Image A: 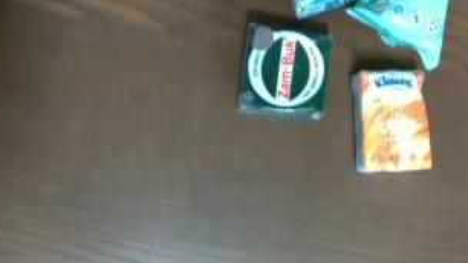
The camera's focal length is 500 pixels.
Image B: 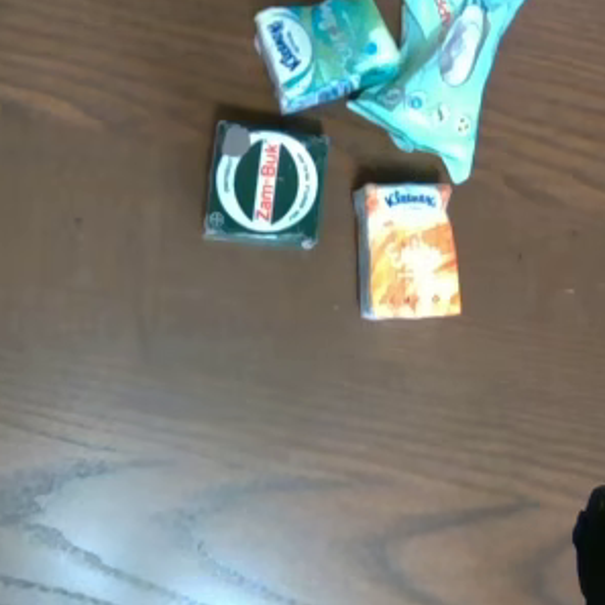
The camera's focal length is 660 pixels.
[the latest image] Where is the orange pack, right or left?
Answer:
Right.
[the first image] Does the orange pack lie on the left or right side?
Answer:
Right.
